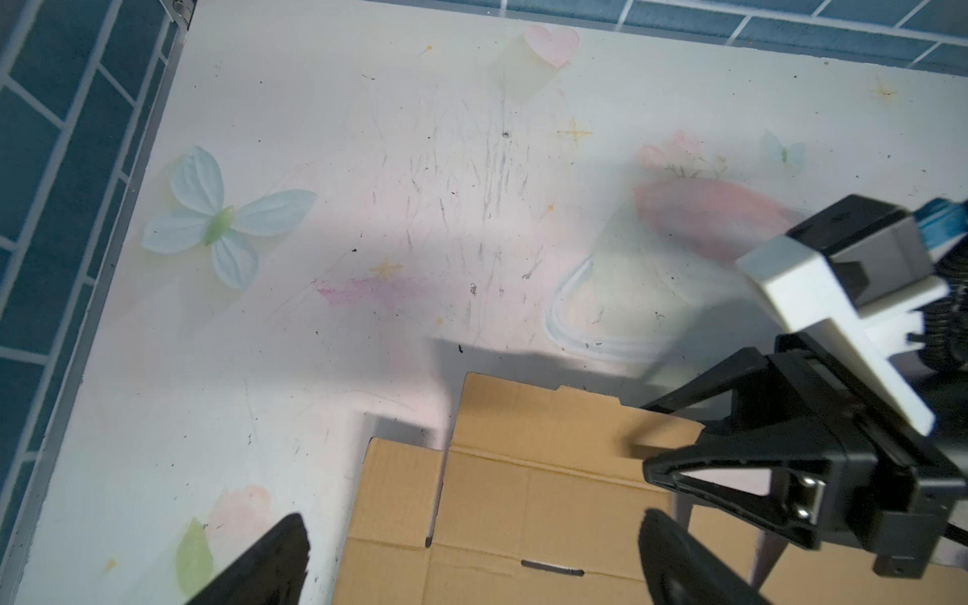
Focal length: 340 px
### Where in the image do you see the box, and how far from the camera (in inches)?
(523, 498), 8.4 in

